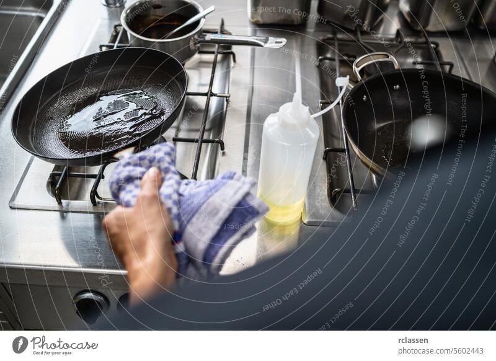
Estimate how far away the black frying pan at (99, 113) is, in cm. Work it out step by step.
Edges: (15, 141), (186, 72)
Physical size ≈ 23.5 cm
Size in the image = √((186 - 15)² + (141 - 72)²) = 184 px
Focal length ≈ 430 px
Depth = focal length · physical size / size in the image = 430 · 23.5 / 184 = 54.9 cm
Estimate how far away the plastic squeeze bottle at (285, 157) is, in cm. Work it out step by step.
Edges: (299, 90), (270, 221)
Physical size ≈ 13.4 cm
Size in the image = √((299 - 270)² + (221 - 90)²) = 134 px
Depth = focal length · physical size / size in the image = 430 · 13.4 / 134 = 43.0 cm
